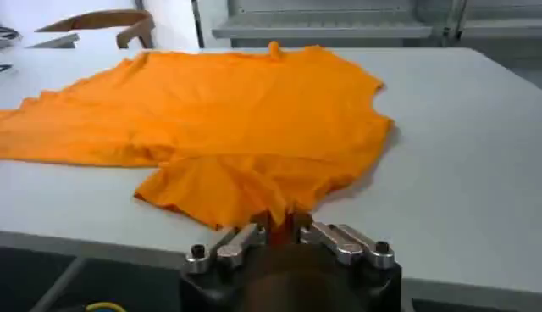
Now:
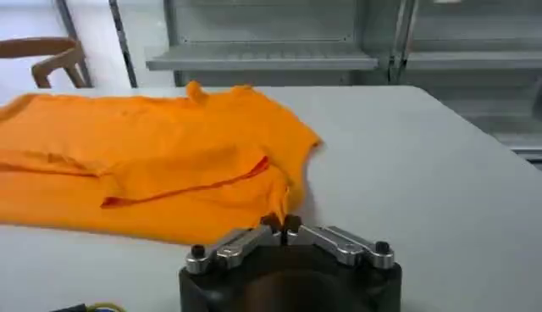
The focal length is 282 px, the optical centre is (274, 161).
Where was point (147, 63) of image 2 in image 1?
[212, 31]
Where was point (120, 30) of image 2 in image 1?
[194, 1]
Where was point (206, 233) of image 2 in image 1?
[316, 133]
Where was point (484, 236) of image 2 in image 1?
[516, 144]
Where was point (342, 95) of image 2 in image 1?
[402, 55]
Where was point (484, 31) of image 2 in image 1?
out of view
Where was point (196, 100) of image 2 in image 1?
[278, 56]
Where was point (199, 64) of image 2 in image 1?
[260, 33]
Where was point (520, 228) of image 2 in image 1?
out of view
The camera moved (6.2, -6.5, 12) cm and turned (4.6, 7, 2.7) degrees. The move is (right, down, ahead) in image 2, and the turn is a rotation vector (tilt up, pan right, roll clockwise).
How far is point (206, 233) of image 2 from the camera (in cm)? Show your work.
In image 1: (316, 133)
Lens distortion: small
Corrected for the turn = (316, 133) rotated by (-4.6, -7, -2.7) degrees = (280, 155)
Shift in y = 155 - 233 = -78 px
Pixels from centre = 155 - 161 = -6 px
Depth = (focal length · move down - pixels from centre · move ahead) / shift = (282 · (-6.5) - (-6) · 12) / (-78) = (-1833 - (-72)) / (-78) = -1761 / (-78) = 22.6 cm
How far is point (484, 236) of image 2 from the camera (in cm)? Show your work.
In image 1: (516, 144)
Lens distortion: small
Corrected for the turn = (516, 144) rotated by (-4.6, -7, -2.7) degrees = (461, 158)
Shift in y = 158 - 236 = -78 px
Pixels from centre = 158 - 161 = -3 px
Depth = (focal length · move down - pixels from centre · move ahead) / shift = (282 · (-6.5) - (-3) · 12) / (-78) = (-1833 - (-36)) / (-78) = -1797 / (-78) = 23.0 cm
